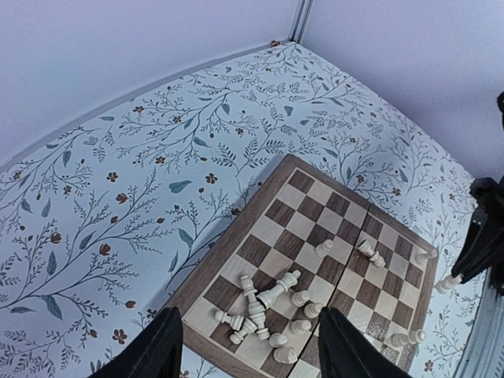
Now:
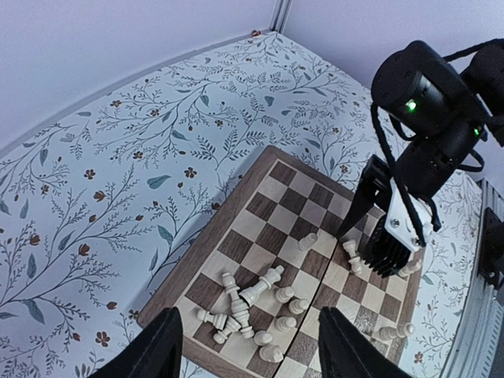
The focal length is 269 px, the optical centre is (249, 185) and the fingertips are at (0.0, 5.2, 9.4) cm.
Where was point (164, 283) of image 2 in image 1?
[184, 284]
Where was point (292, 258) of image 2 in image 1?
[309, 264]
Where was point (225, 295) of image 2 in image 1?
[243, 297]
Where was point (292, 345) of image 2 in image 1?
[306, 348]
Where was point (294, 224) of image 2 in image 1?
[311, 230]
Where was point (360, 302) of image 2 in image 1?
[373, 309]
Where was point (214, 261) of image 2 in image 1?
[233, 264]
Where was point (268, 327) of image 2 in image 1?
[283, 330]
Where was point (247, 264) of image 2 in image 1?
[265, 268]
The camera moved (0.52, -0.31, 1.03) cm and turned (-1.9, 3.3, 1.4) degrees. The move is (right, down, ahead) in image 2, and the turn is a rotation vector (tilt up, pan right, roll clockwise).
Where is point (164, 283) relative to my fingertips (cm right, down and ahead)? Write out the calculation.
Match in image 1: (184, 284)
Lens distortion: too large to triangulate
Depth by eye ~ 25.0 cm
Right of the camera ~ -8.6 cm
Down from the camera ~ 9.9 cm
Offset = (right, down, depth) - fingertips = (-8.6, 9.9, 25.0) - (0.0, 5.2, 9.4) = (-8.6, 4.7, 15.6) cm
If I closed now, would that point be between the fingertips? no
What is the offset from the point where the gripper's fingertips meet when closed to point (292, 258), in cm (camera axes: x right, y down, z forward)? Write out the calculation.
Match in image 1: (309, 264)
Lens distortion: small
With the camera's turn undone = (309, 264) rotated by (1.9, -3.3, -1.4) degrees = (294, 252)
Shift in y = 252 - 258 = -6 px, too small to triangulate
Depth by eye ~ 29.2 cm
Right of the camera ~ 4.8 cm
Down from the camera ~ 8.3 cm
Offset = (right, down, depth) - fingertips = (4.8, 8.3, 29.2) - (0.0, 5.2, 9.4) = (4.8, 3.1, 19.8) cm
If I closed now, would that point be between the fingertips? no
